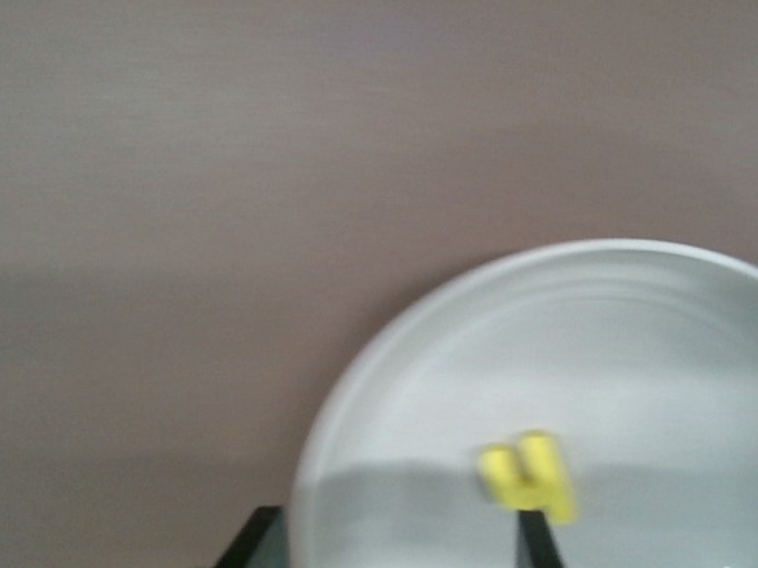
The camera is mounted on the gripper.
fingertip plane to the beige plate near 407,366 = 3.6 centimeters
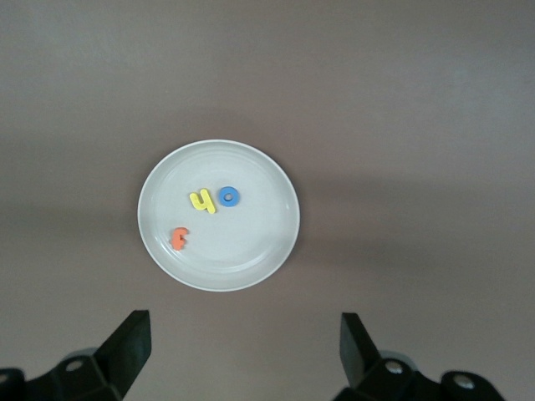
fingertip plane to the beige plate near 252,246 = 26.6 centimeters
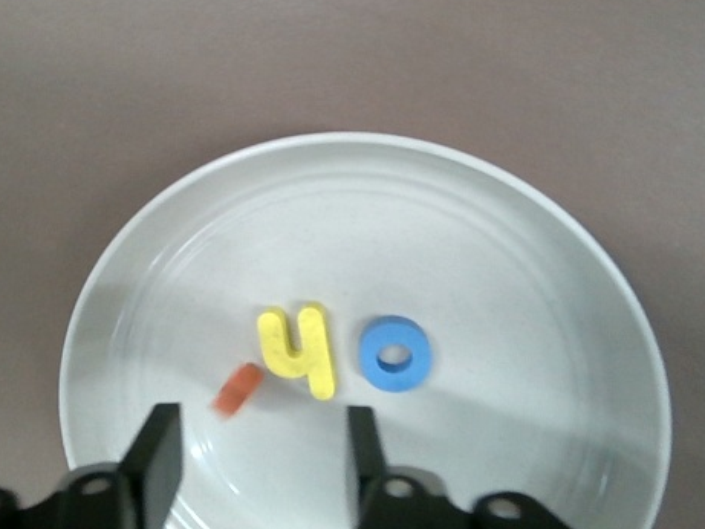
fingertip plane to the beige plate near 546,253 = 2.5 centimeters
